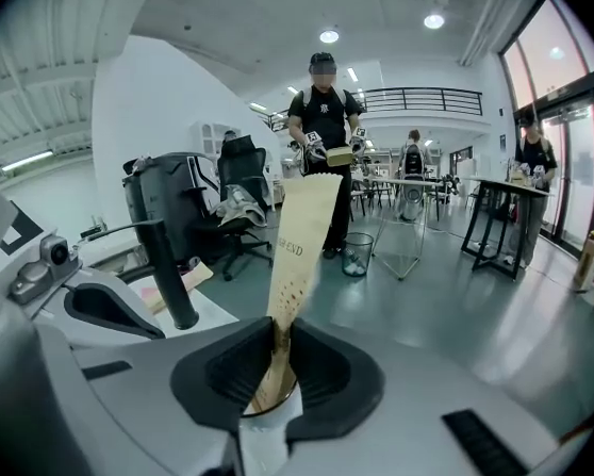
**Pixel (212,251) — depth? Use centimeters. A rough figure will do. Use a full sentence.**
Pixel (212,251) has a depth from the camera of 144 centimeters.

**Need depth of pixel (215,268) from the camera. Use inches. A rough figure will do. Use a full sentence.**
Pixel (215,268) sits 52 inches from the camera.

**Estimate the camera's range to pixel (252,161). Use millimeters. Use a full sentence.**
Pixel (252,161) appears at a camera distance of 1338 millimeters.

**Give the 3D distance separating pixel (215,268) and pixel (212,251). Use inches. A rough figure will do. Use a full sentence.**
The distance separating pixel (215,268) and pixel (212,251) is roughly 8 inches.

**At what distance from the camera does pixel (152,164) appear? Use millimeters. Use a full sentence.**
Along the camera's viewing axis, pixel (152,164) is 938 millimeters out.

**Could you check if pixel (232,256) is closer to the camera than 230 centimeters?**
yes

